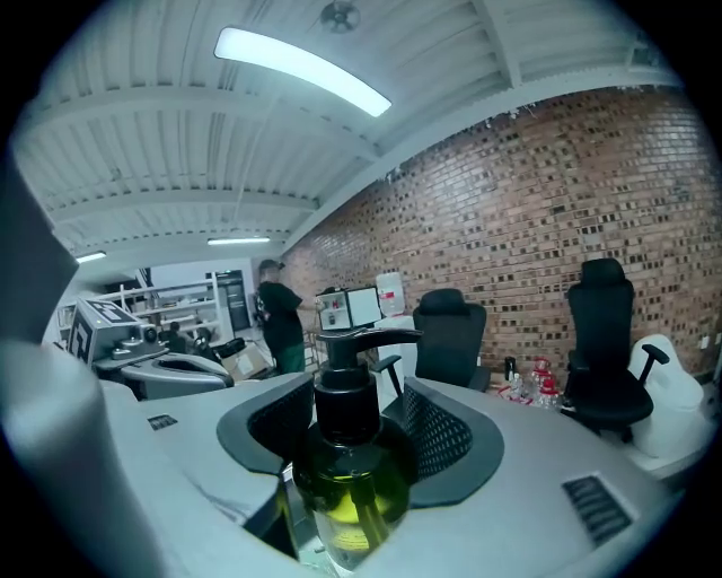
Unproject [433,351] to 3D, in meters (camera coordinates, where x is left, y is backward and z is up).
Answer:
(-0.804, -1.483, -0.593)

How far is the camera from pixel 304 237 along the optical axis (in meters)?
5.374

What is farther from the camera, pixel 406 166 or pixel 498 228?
pixel 406 166

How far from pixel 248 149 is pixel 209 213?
8.941ft

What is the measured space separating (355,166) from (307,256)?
3064 mm

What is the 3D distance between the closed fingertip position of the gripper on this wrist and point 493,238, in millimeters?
2355

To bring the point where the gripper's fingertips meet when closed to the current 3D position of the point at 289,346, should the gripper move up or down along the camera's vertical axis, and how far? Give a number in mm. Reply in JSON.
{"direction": "down", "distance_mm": 719}

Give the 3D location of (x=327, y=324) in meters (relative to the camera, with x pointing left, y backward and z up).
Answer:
(0.417, -3.185, -0.662)

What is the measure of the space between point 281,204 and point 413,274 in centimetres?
365.8

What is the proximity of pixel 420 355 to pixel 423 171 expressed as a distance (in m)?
2.509

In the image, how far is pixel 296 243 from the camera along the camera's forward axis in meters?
5.905

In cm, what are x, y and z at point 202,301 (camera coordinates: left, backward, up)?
(477.4, -453.7, -39.8)

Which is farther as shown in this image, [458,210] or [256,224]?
[256,224]

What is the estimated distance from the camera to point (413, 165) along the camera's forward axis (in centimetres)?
222.5

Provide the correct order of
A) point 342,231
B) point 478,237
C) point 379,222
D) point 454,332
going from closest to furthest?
point 454,332, point 478,237, point 379,222, point 342,231

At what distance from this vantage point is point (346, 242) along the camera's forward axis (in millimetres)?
3711

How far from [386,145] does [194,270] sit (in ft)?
23.806

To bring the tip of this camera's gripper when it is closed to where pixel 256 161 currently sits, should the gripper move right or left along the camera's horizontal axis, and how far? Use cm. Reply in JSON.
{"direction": "left", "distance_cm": 174.4}

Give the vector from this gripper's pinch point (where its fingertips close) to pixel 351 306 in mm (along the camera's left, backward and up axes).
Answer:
(-36, -2788, -234)

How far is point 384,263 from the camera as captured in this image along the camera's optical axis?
9.805 feet

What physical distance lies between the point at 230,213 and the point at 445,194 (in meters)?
5.274

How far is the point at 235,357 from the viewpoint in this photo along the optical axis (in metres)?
1.753

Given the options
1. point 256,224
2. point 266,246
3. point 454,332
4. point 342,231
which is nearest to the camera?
point 454,332

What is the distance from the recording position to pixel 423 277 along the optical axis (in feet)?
7.931

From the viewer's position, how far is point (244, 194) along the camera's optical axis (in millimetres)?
3333

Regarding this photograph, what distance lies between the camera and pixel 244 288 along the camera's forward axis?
6.356 metres
